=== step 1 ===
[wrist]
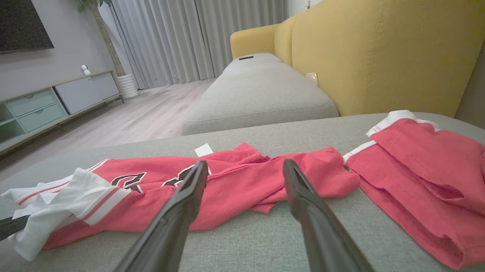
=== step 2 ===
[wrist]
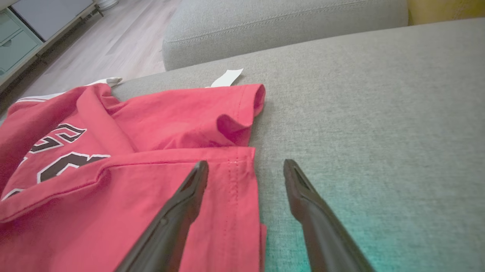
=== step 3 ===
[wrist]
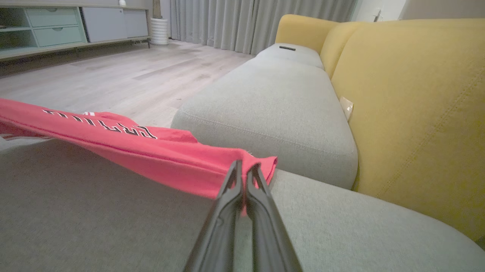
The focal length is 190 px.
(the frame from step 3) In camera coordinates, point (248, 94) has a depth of 2 feet.
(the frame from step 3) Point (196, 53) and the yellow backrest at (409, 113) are 10 feet apart.
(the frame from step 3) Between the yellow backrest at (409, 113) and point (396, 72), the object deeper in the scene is point (396, 72).
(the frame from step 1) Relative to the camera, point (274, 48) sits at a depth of 8 feet.
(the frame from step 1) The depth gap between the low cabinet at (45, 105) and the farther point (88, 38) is 3 feet.
